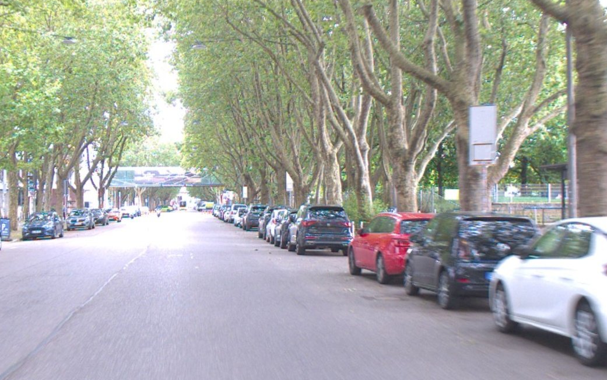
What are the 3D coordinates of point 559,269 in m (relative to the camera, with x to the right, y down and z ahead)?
(2.78, 0.83, 10.59)

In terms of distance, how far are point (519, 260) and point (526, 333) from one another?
0.86m

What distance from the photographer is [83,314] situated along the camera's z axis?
44.1 ft

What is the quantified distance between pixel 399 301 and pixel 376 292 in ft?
5.97

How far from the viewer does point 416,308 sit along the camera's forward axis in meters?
14.7

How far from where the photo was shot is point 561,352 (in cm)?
1031

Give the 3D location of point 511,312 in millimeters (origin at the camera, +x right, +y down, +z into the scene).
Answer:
(2611, 1479, 12184)

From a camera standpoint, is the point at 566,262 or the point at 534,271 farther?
the point at 534,271

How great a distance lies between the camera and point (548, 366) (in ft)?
31.1

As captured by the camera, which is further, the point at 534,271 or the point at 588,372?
the point at 534,271

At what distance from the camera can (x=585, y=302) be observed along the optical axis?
10.1 m

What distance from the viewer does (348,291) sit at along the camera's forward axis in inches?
691

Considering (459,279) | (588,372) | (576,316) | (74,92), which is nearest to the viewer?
(588,372)

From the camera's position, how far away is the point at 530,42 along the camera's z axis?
5611cm

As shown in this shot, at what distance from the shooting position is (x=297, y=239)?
3248cm

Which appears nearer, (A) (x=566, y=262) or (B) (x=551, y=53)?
(A) (x=566, y=262)

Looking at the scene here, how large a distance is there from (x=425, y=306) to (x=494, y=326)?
2493 millimetres

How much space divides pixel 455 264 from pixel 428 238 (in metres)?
1.84

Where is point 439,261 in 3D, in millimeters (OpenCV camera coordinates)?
(2181, 1099, 15500)

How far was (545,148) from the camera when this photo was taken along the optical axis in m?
73.9

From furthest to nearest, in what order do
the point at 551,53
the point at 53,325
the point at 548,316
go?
1. the point at 551,53
2. the point at 53,325
3. the point at 548,316

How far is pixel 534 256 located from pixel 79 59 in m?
47.1

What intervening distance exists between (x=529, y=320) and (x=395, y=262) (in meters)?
7.75
